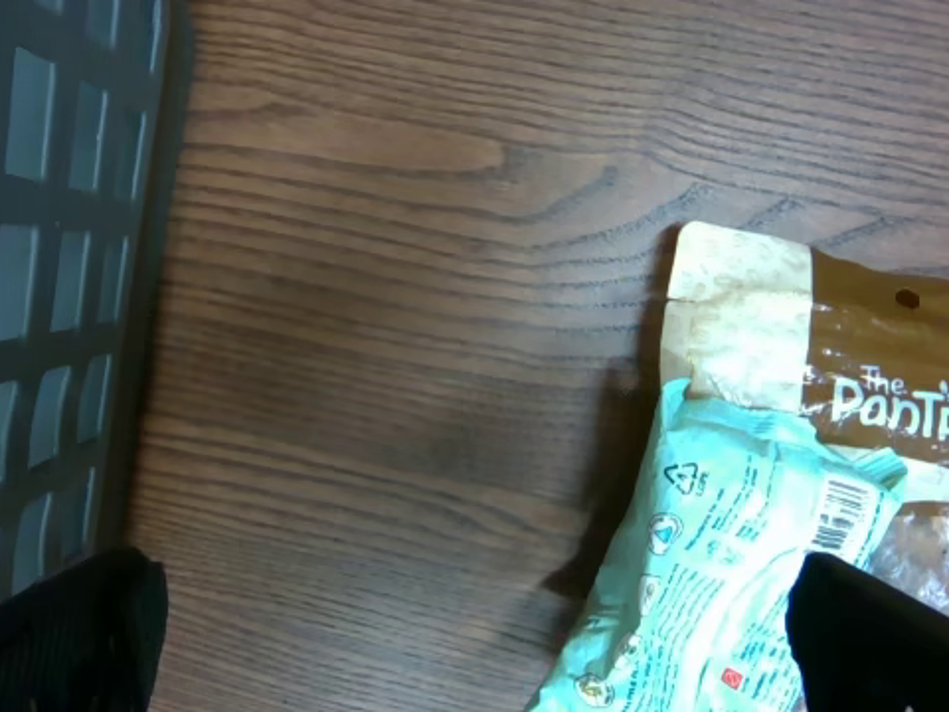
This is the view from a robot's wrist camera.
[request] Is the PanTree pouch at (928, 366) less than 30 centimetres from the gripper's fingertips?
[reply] yes
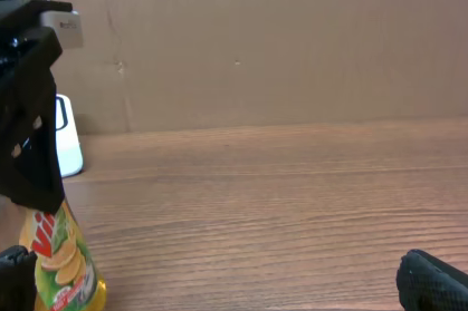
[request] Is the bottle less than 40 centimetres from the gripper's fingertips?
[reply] yes
